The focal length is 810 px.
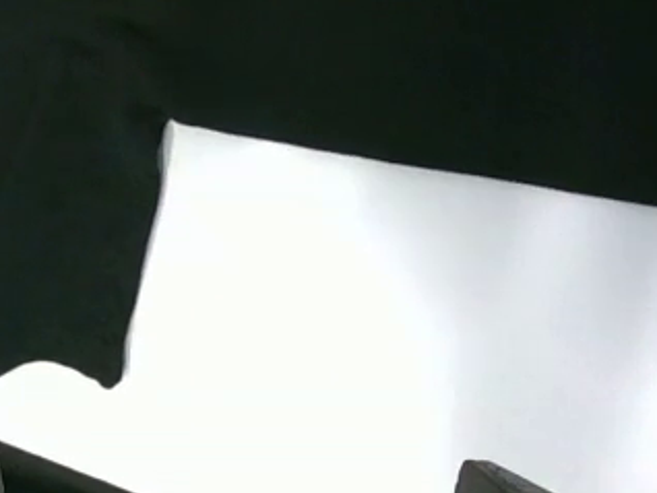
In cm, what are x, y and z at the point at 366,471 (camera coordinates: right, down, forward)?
(1.5, 9.2, 32.2)

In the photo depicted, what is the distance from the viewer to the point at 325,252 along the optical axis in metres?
0.291

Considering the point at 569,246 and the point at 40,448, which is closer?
the point at 569,246

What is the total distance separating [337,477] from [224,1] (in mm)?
191

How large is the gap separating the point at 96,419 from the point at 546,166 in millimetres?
241

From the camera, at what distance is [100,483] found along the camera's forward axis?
1.276ft

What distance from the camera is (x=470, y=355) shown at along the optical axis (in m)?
0.285

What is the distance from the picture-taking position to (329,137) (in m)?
0.273

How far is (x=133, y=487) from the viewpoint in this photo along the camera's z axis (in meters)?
0.381

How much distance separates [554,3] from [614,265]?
0.080 metres

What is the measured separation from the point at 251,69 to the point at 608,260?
0.131m

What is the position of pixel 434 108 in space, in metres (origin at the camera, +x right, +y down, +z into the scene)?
(0.031, -0.042, 0.257)

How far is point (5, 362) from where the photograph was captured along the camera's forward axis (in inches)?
14.52

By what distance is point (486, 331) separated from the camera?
279 millimetres

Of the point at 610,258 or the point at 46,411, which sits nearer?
the point at 610,258

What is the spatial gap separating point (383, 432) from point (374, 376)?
0.084 ft

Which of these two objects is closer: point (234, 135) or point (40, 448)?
point (234, 135)

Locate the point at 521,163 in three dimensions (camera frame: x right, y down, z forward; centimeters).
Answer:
(5.7, -2.4, 25.3)

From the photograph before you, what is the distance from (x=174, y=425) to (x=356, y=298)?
0.390 feet

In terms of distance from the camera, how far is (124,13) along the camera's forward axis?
0.926ft

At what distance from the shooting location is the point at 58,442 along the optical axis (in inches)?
15.32
